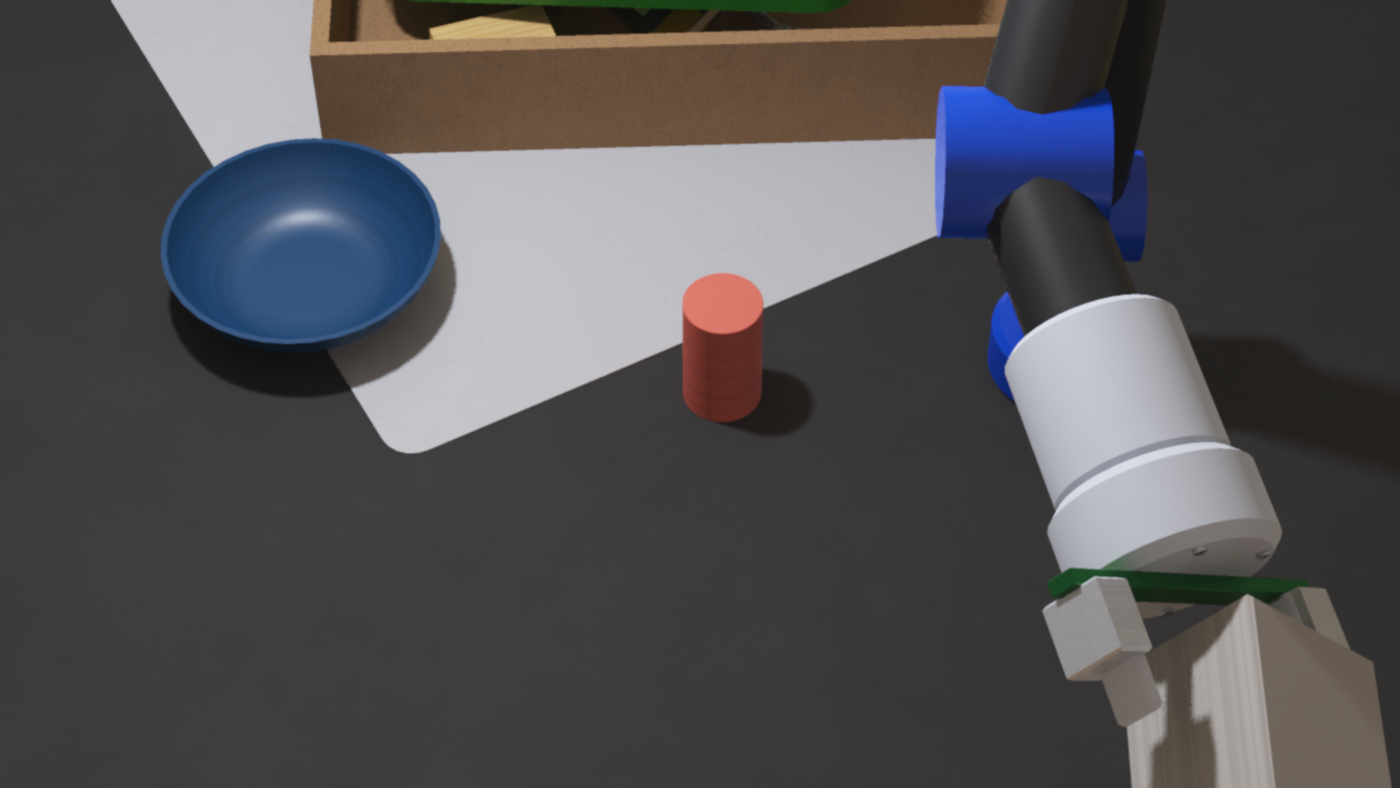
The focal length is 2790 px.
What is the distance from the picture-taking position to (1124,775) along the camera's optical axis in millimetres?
1272

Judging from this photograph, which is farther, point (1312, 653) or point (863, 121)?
point (863, 121)

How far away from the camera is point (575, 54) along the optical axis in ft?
4.827

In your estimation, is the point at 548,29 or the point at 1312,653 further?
the point at 548,29

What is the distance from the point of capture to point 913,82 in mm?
1497

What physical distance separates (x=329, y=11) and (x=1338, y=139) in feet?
1.814

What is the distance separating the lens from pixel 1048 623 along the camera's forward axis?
87.7 centimetres

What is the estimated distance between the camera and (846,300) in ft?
4.779

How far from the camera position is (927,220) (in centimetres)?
149.1

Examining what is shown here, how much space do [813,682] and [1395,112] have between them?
1.645ft

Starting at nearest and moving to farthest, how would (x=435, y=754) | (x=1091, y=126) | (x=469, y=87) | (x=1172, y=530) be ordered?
(x=1172, y=530), (x=1091, y=126), (x=435, y=754), (x=469, y=87)

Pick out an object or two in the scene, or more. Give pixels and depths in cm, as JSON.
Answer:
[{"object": "bowl", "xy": [301, 244], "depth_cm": 147.5}]

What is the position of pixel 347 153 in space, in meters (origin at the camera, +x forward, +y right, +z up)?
(1.479, -0.187, 0.127)

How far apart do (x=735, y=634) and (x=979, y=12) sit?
17.68 inches

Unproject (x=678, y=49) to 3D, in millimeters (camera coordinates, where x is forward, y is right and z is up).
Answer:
(1471, -11, 182)

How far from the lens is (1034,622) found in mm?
1326

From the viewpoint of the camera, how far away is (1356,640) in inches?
51.95

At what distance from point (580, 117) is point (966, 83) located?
208mm
